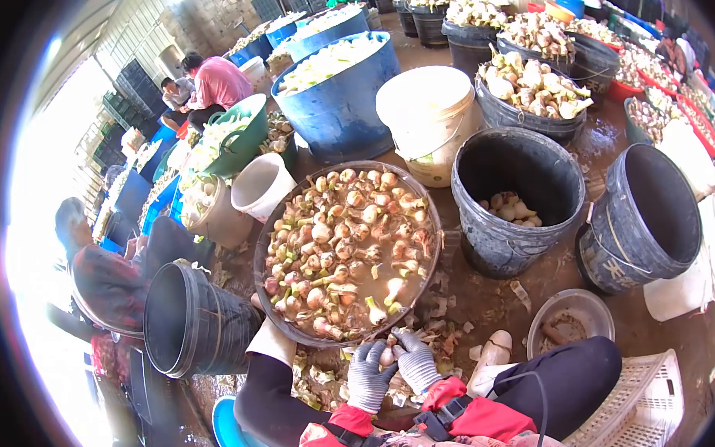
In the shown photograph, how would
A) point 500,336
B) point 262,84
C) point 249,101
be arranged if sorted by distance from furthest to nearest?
1. point 262,84
2. point 249,101
3. point 500,336

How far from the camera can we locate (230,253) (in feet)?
3.792

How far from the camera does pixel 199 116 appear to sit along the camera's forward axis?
143.7 cm

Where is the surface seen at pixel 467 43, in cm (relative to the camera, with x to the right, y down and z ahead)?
(52.4, -92.2, 89.8)

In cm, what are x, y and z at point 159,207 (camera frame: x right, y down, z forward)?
(-159.3, -12.4, 146.3)

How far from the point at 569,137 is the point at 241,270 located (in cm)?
136.4

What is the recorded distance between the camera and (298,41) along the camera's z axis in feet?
3.922

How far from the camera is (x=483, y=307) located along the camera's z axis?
648 millimetres

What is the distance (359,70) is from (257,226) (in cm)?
85.0

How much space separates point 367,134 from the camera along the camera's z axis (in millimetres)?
934

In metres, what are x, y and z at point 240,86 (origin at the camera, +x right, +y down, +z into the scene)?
(-0.976, -1.083, 1.576)

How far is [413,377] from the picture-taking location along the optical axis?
361 mm

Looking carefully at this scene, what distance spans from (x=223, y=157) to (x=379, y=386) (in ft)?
3.421

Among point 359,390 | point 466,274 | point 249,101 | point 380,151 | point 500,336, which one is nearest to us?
point 359,390

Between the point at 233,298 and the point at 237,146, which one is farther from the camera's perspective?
the point at 237,146

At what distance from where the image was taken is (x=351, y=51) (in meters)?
0.931

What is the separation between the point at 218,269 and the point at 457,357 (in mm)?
1156

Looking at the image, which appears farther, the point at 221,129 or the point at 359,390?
the point at 221,129

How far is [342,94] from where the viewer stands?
764mm

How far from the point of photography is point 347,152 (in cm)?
104.6

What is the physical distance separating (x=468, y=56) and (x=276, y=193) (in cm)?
116.8

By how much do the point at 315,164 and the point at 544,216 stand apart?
1.083 meters

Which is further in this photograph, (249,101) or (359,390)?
(249,101)
